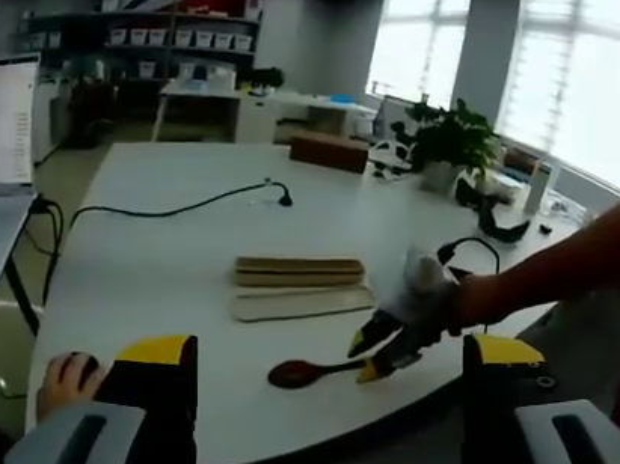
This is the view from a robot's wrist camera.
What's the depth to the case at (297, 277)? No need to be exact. Close to 56 centimeters.
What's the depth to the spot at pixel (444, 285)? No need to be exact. Close to 28 centimeters.
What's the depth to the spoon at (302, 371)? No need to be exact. Close to 39 centimeters.
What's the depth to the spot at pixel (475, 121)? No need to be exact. Close to 103 centimeters.
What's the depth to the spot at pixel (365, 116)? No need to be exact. Close to 357 centimeters.
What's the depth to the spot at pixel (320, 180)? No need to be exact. Close to 106 centimeters.
